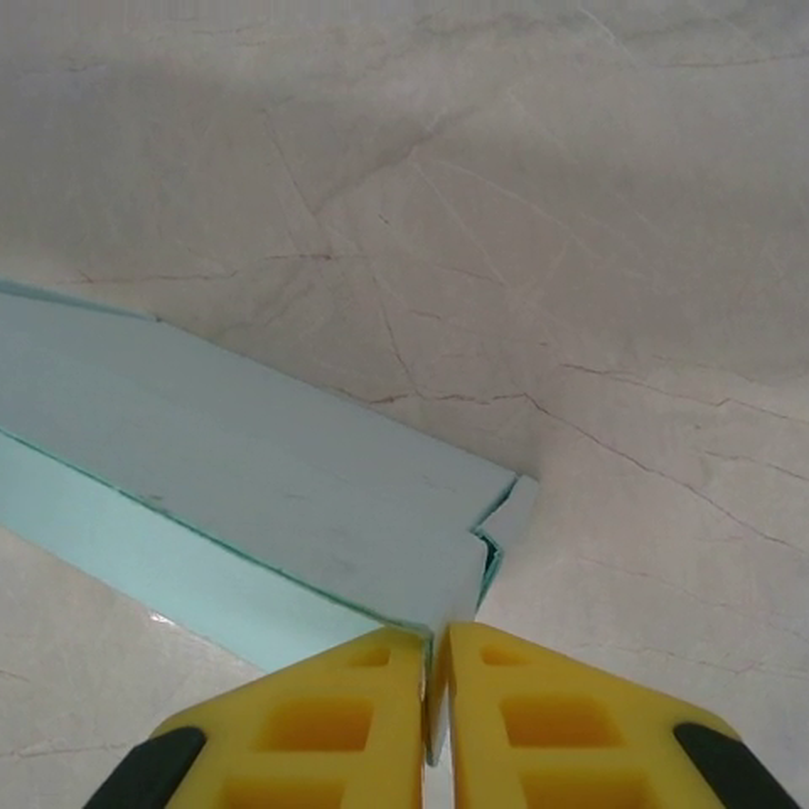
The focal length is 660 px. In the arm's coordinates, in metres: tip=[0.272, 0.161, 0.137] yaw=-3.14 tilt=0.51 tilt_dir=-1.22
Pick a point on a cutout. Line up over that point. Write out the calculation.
Cutout: pixel (550, 720)
Going straight down, the gripper lands at: (505, 519)
Error right in the picture ≈ 0.016 m
Error up in the picture ≈ 0.000 m
Picture right, in the arm's axes = (cos(yaw), sin(yaw)) = (cos(-3.14), sin(-3.14)) = (-1.000, -0.002)
Picture up, in the arm's axes = (-sin(yaw), cos(yaw)) = (0.002, -1.000)
Move = error right · picture right + error up · picture up = 0.016 · (-1.000, -0.002) + 0.000 · (0.002, -1.000) = (-0.016, 0.000) m
Goal = tip + move = (0.272, 0.161) + (-0.016, 0.000) = (0.256, 0.161) m
Distance to move = √((-0.016)² + 0.000²) = 0.016 m
Lined up to begin with (within 0.02 m)? 0.016 < 0.02, so yes
